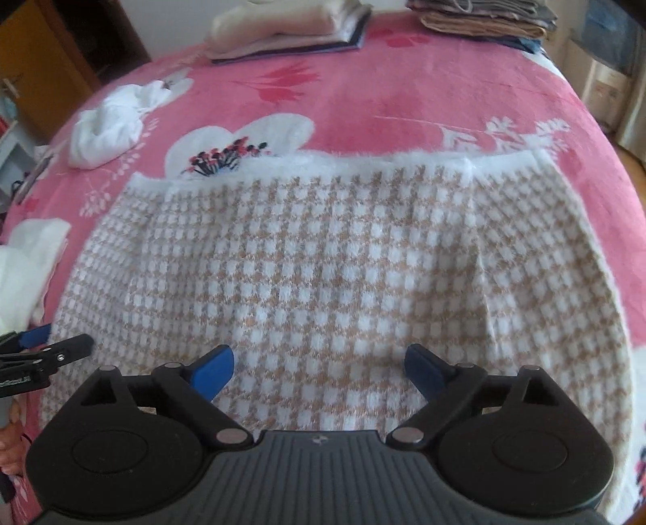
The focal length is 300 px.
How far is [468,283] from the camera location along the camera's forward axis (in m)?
0.149

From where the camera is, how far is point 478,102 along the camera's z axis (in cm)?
25.8

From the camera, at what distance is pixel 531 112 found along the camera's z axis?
23.6 cm

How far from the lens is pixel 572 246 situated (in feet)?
0.427

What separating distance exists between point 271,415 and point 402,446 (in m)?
0.100

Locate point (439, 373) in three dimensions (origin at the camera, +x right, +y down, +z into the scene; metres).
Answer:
(0.041, 0.033, 0.094)

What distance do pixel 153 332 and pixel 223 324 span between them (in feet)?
0.202

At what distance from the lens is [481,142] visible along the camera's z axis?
0.230 meters

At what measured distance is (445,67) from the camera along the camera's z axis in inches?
11.93

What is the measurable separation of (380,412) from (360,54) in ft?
1.522

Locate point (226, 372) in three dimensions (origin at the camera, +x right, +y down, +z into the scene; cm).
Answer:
(-4.1, 4.2, 12.2)

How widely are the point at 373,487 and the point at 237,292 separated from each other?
141 millimetres

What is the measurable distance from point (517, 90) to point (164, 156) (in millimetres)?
457

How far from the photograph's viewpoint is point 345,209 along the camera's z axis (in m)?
0.169

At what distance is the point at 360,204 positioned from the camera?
169 mm

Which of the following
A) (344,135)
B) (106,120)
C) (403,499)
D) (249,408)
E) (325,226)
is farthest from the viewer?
(106,120)

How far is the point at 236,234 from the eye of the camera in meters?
0.180

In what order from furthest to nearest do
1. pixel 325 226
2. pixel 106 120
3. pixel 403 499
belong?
pixel 106 120 → pixel 325 226 → pixel 403 499

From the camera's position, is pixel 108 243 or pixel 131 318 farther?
pixel 108 243

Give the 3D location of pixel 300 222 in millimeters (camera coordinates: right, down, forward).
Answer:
(-11, -31, 171)

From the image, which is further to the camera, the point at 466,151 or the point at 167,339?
the point at 466,151

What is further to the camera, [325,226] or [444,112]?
[444,112]

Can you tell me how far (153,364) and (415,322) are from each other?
6.46 inches
